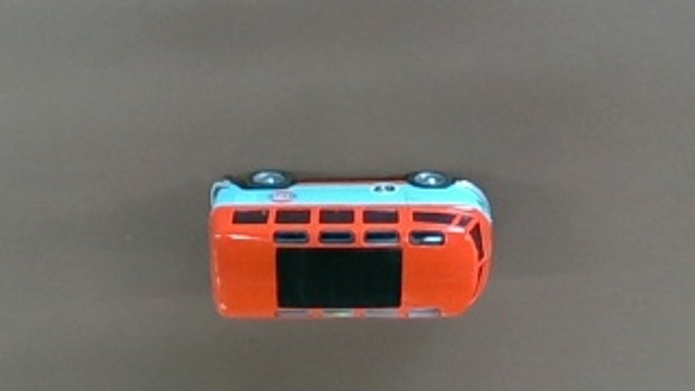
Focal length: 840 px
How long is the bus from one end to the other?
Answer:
12 centimeters.
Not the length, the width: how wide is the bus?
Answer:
6 centimeters.
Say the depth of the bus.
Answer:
34 centimeters.
